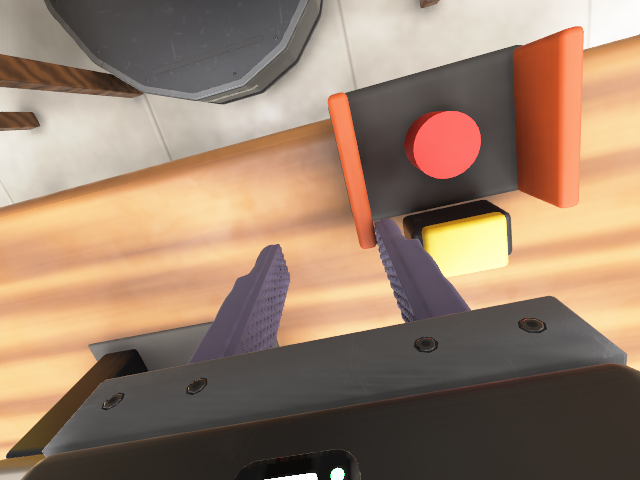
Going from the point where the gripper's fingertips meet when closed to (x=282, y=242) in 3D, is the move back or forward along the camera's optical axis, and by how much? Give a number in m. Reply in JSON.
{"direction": "forward", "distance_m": 0.065}

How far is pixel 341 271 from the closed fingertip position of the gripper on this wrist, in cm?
7.5

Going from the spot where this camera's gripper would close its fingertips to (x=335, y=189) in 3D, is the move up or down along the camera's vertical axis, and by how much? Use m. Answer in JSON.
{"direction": "up", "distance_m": 0.043}

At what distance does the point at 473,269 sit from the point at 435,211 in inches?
1.77

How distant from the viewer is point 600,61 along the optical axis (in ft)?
0.641

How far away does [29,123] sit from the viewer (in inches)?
37.42

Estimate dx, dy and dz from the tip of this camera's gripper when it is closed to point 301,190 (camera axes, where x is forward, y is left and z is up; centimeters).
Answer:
(4.9, 2.0, 4.3)

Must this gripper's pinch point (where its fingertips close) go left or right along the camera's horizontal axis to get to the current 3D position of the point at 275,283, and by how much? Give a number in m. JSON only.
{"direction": "left", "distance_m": 0.028}

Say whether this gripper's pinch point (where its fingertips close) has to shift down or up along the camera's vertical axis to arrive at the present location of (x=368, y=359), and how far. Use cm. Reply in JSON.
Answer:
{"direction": "down", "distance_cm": 1.8}

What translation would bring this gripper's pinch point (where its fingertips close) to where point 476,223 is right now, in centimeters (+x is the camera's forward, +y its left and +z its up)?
(-1.3, -7.8, 1.5)

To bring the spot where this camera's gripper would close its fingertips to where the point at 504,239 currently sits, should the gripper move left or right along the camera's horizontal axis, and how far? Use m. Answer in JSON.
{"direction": "right", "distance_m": 0.095}

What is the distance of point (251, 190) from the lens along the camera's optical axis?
0.237 meters

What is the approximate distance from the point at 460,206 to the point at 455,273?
0.047 metres

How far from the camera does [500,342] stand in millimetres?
61

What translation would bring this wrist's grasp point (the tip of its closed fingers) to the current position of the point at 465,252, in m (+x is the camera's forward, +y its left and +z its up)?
(-0.007, -0.075, 0.000)

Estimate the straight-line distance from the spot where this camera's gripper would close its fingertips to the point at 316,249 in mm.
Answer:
66

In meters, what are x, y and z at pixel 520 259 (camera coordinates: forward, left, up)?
(0.243, -0.153, -0.015)

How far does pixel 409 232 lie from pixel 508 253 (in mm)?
57

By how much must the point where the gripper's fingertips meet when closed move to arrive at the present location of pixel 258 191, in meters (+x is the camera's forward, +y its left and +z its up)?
(0.052, 0.052, 0.043)

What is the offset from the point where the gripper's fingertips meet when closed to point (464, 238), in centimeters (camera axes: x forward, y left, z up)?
(-1.0, -7.3, 0.7)
